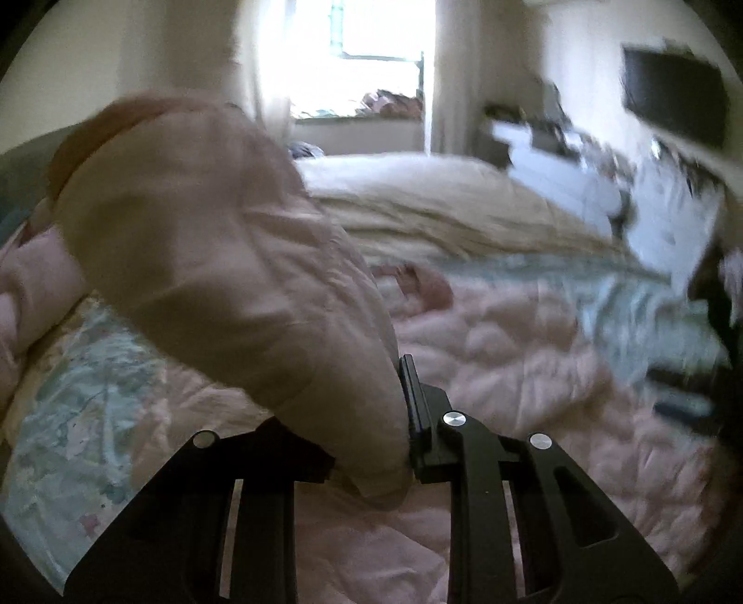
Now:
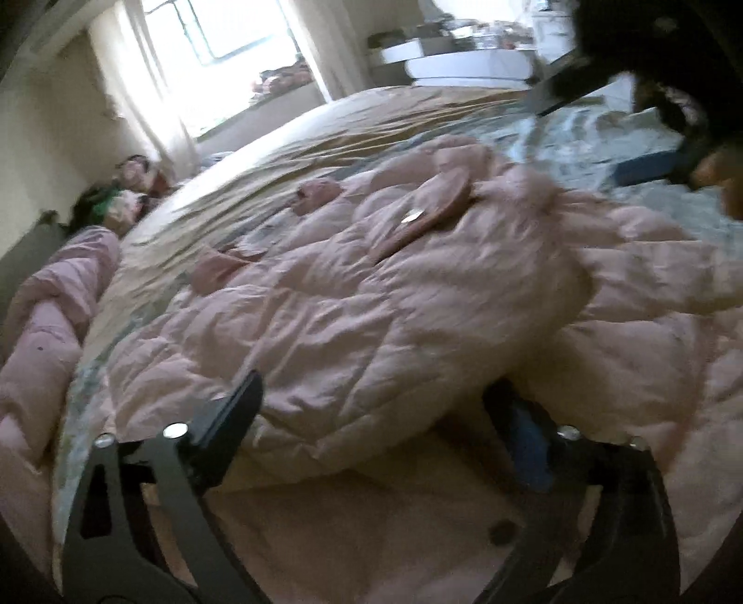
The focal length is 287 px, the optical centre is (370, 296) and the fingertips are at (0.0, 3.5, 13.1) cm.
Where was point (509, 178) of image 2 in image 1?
[582, 362]
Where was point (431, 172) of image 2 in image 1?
[529, 325]
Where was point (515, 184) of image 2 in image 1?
[584, 371]
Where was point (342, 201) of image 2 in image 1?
[461, 320]
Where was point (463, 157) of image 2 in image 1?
[558, 323]
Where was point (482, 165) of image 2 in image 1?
[568, 337]
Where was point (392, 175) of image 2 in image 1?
[502, 314]
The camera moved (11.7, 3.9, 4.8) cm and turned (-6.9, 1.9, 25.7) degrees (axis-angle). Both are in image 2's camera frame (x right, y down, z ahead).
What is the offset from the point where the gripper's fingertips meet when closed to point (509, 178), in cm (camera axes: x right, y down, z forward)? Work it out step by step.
Same point in image 1: (582, 362)
Lens distortion: too large to triangulate
Depth by eye ≈ 22.5 cm
Right of the camera ≈ 12.7 cm
Down from the camera ≈ -10.8 cm
From the fingertips = (right, down, depth) - fingertips = (12.7, -10.8, 22.5) - (0.0, 3.5, 13.1) = (12.7, -14.3, 9.4) cm
Would closing now pinch that exact spot? no
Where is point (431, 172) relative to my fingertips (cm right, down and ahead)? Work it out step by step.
Same point in image 1: (529, 325)
Lens distortion: too large to triangulate
Depth by eye ≈ 27.8 cm
Right of the camera ≈ 6.4 cm
Down from the camera ≈ -13.0 cm
From the fingertips = (right, down, depth) - fingertips = (6.4, -13.0, 27.8) - (0.0, 3.5, 13.1) = (6.4, -16.5, 14.7) cm
Would closing now pinch that exact spot? no
